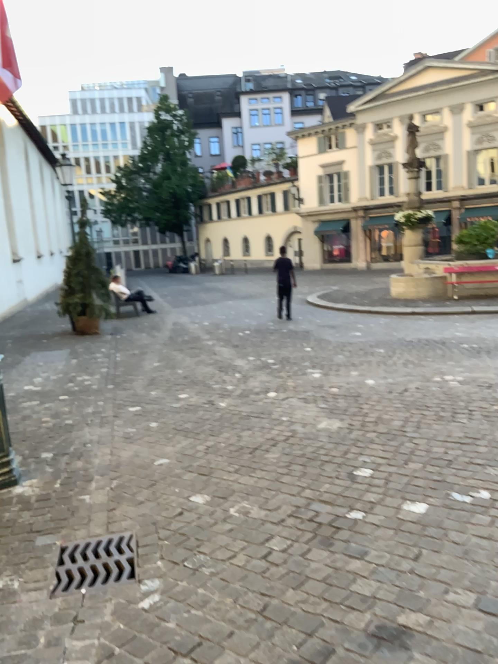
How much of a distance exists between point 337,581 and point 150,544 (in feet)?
3.13

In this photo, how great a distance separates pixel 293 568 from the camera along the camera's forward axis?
8.00 feet

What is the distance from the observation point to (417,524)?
2.76 meters

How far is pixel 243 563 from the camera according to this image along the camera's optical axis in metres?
2.50

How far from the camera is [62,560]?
2652mm

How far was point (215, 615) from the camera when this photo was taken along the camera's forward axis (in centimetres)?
214

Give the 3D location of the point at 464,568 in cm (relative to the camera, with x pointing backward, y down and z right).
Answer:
(-235, 103, 91)

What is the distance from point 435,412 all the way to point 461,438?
652mm

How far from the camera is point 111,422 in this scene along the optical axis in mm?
4988

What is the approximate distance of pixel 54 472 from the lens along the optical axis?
387 cm

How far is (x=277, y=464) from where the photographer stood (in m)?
3.73

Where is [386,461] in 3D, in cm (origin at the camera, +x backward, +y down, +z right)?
(-363, 90, 91)

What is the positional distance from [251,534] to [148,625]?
79 centimetres

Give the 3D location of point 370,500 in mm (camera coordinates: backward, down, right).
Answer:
(-3068, 971, 679)

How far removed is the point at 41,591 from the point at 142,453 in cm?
176

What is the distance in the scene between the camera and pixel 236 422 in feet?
15.5

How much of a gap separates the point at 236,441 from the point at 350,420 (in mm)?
991
